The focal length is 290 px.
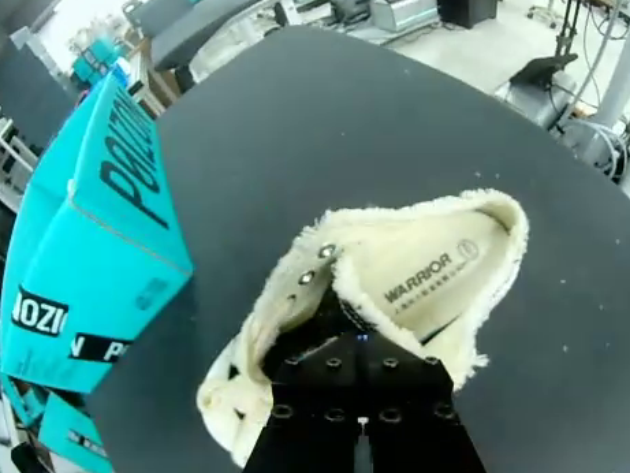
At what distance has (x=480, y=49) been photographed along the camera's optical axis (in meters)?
1.318

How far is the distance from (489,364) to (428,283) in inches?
3.01

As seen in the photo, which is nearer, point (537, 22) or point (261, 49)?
point (261, 49)

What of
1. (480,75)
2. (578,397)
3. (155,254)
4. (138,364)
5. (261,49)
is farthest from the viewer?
(480,75)

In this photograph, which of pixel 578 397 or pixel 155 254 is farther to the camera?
pixel 155 254

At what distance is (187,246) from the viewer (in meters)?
0.301

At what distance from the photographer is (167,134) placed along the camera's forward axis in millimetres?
440

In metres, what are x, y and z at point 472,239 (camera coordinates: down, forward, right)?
(0.003, 0.172, 0.104)

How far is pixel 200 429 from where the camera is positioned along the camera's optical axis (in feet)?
0.685

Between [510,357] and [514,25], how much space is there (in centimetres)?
247.8

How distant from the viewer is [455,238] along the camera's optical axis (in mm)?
175

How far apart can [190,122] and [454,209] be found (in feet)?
1.420

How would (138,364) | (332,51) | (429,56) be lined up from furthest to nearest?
(429,56) → (332,51) → (138,364)

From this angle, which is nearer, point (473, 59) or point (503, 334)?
point (503, 334)

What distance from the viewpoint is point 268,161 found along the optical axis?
1.025ft

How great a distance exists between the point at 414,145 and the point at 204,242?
237mm

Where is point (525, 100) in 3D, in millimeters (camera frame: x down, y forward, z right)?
(-467, 704, 692)

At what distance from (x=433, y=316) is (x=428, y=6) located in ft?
6.981

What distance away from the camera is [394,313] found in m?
0.175

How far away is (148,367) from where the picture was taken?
10.06 inches

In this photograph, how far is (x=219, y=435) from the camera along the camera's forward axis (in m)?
0.149

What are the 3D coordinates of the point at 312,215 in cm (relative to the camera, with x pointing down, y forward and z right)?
(-1.9, 26.2, -0.3)

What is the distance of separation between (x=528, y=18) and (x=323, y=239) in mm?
2763
